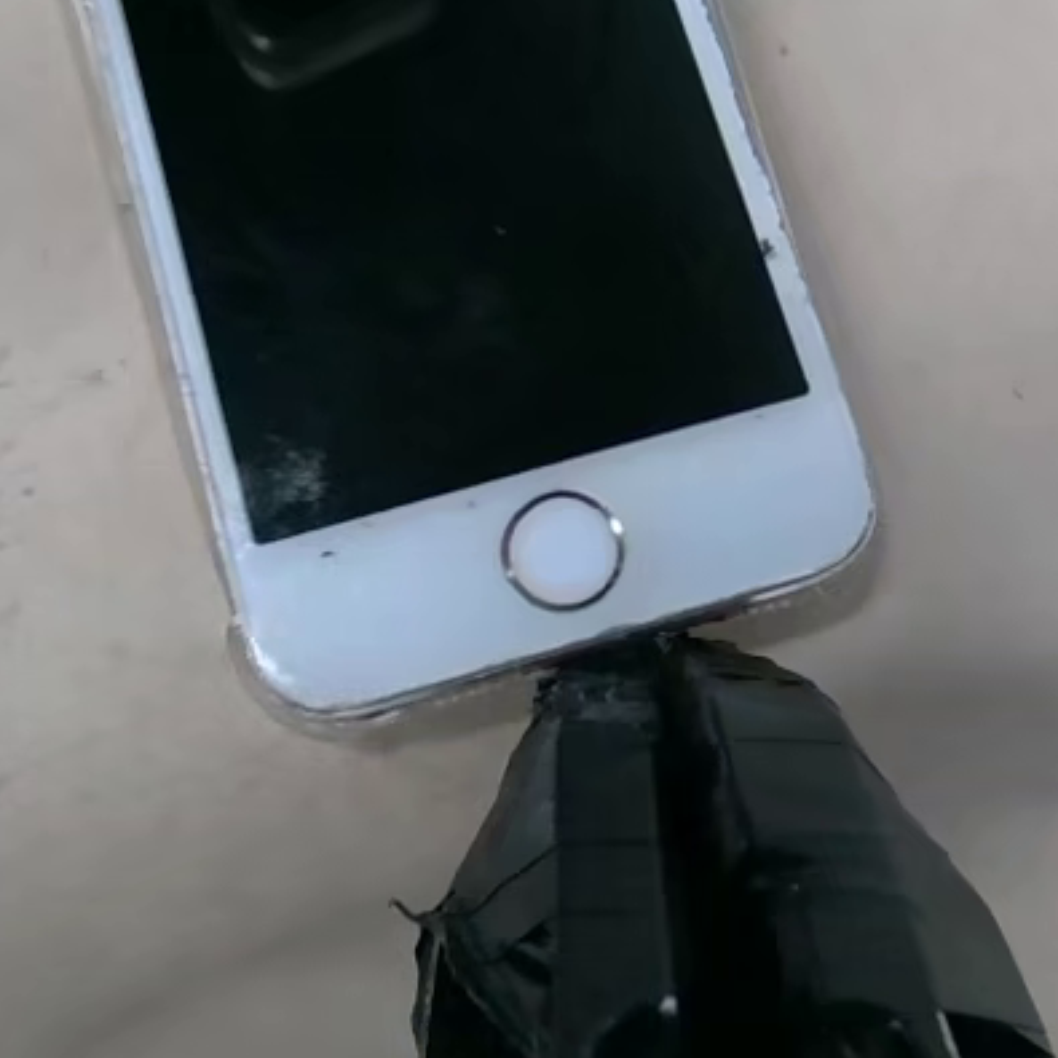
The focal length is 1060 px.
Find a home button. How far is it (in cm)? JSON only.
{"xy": [563, 545], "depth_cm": 9.4}
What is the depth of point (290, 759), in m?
0.100
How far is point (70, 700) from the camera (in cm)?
10.1
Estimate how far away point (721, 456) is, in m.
0.096
